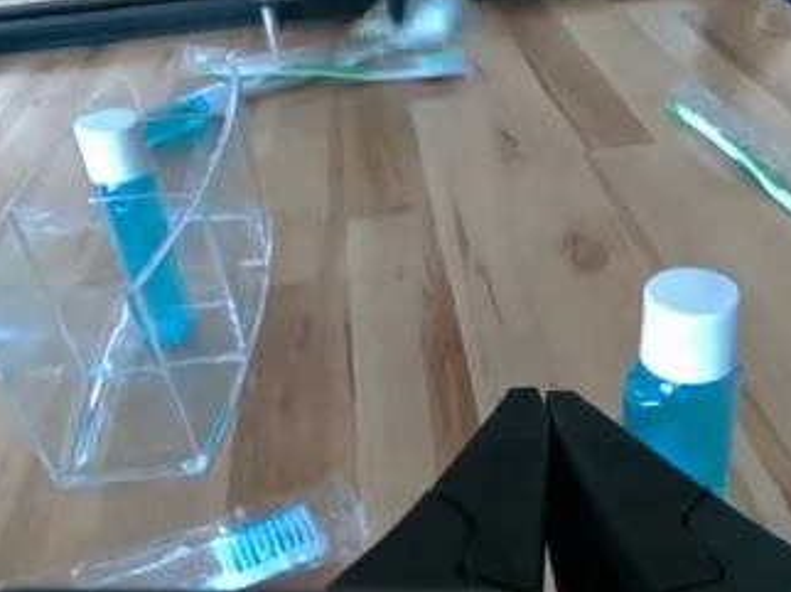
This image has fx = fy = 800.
Input: Seen from the wrist camera, if the white cap at (689, 293) were carried over to a box held by the gripper, which way would the white cap at (689, 293) move, right or left?
Output: left
Input: Is it false that the small blue bottle at (684, 381) sits right of the photo's centre?
Output: no
Input: Do you disagree or agree: the gripper isn't to the left of the small blue bottle at (684, 381) in the wrist camera image.
Output: disagree
